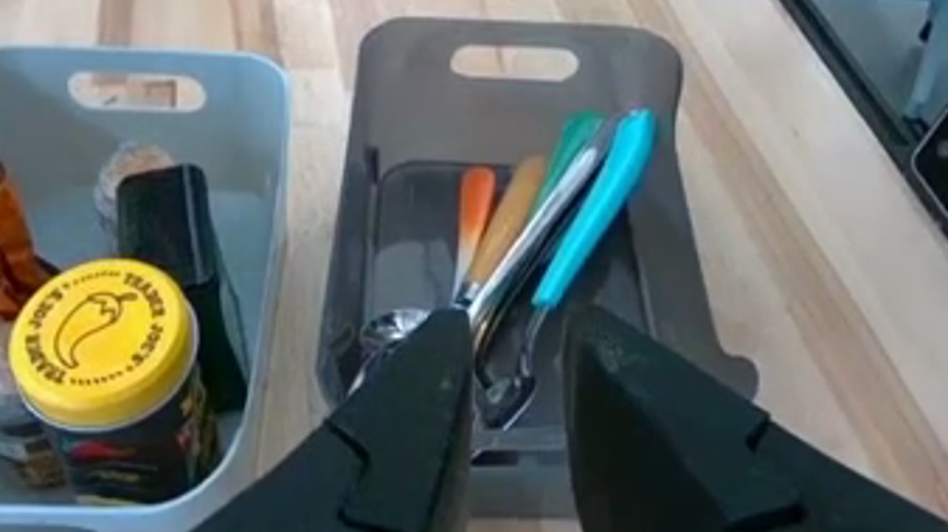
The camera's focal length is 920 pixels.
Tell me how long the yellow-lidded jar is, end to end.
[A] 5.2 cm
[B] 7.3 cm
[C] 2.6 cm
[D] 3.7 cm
B

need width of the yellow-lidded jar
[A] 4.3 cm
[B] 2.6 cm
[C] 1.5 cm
A

